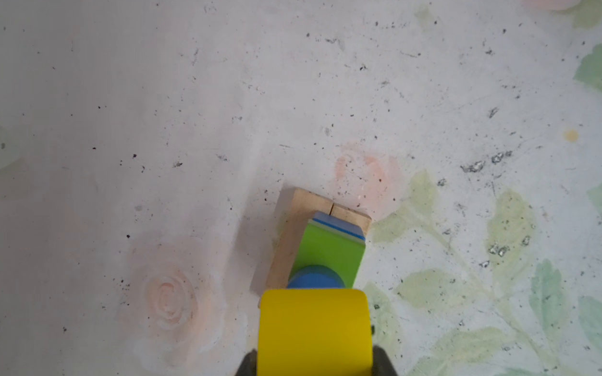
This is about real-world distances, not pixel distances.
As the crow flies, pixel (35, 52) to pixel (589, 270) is 38.7 cm.
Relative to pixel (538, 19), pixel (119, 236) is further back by 3.6 cm.
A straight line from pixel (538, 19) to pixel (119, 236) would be 30.1 cm long.
